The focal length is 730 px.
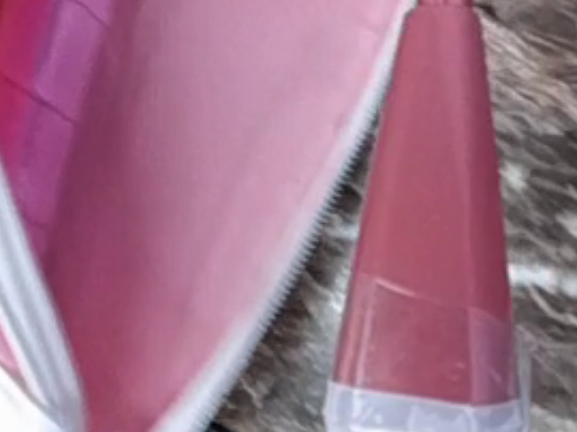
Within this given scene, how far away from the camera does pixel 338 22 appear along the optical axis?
176 millimetres

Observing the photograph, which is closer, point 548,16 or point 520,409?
point 520,409

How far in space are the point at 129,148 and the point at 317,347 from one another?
7.0 cm

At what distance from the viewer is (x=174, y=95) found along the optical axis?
0.19 m

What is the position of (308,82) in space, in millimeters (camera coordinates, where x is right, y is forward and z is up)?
(5, 179, 33)

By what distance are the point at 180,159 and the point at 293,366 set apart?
0.06 m

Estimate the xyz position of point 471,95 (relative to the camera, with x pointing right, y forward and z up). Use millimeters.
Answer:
(19, 76, 13)

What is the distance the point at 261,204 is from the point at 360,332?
11.3cm

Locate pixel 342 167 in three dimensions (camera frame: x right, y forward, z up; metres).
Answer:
(0.013, 0.178, 0.012)

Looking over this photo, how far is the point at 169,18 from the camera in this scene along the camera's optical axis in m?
0.19

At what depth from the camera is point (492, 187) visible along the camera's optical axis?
75 millimetres

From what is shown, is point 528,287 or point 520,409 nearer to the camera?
point 520,409

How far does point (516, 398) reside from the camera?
0.239 feet

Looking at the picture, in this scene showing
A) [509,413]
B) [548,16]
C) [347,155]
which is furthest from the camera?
[347,155]

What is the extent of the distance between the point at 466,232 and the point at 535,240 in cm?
9.6

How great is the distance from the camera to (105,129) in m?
0.19

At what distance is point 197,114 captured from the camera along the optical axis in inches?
7.37

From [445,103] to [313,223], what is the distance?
10.9cm

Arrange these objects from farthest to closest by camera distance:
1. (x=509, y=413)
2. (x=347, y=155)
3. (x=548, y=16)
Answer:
(x=347, y=155), (x=548, y=16), (x=509, y=413)

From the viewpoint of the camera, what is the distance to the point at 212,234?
0.19 m

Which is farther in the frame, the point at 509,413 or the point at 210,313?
the point at 210,313

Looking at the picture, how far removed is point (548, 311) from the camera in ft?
0.53
